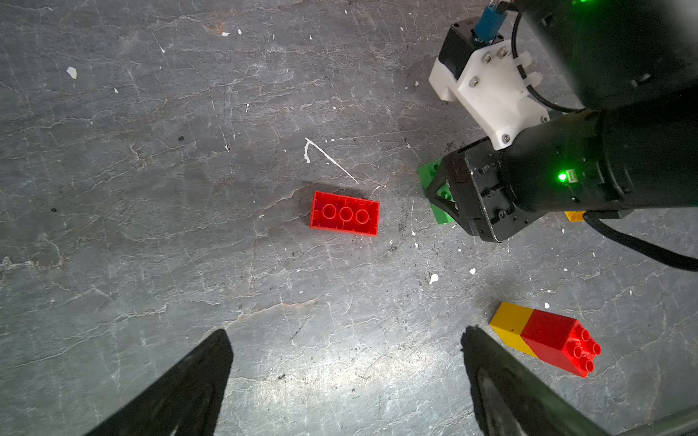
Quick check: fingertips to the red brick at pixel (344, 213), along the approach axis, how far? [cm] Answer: 14.2 centimeters
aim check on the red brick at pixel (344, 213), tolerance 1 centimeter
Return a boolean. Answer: false
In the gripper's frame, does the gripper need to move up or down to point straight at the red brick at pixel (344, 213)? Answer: down
